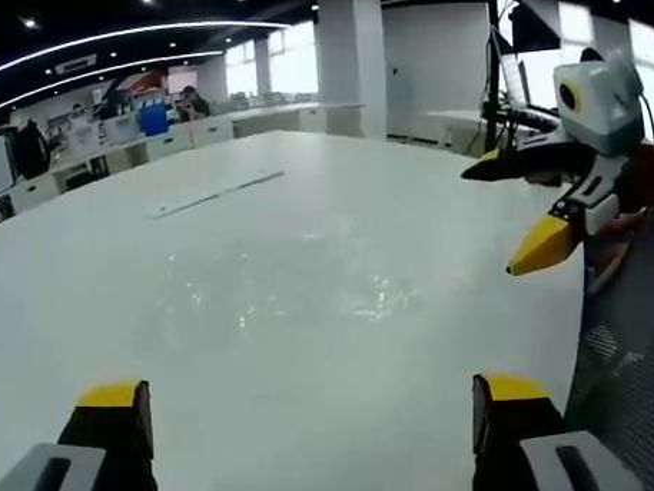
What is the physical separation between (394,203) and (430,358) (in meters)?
0.301

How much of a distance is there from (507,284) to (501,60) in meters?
0.758

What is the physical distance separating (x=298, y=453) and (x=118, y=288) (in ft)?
0.893

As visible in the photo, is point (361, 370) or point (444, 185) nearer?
point (361, 370)

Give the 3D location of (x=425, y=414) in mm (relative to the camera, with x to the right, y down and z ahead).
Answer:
(63, 106, 162)

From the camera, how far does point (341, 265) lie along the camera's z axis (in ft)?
1.046

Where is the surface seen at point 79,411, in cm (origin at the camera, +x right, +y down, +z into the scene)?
(-7.9, 5.4, 6.1)

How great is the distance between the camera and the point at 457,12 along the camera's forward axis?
340.3 cm

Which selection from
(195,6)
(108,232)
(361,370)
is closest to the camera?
(361,370)

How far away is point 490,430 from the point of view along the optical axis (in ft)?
0.218

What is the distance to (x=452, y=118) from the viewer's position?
2.004 metres

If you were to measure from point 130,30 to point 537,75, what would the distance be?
20.624ft

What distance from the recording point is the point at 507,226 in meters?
0.386

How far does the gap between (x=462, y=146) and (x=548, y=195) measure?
6.658 ft

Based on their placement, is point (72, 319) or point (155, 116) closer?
point (72, 319)

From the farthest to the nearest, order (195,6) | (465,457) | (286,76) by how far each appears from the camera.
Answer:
(286,76), (195,6), (465,457)

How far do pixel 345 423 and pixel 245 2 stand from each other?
584.1cm

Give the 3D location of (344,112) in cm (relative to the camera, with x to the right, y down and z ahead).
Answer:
(25.2, -182.6, 388.5)

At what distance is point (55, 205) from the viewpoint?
2.069ft

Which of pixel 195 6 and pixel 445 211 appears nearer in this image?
pixel 445 211

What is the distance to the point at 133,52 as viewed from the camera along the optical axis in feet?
14.166

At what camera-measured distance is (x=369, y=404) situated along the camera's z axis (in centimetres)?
17.3

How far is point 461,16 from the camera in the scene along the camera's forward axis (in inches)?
133.83
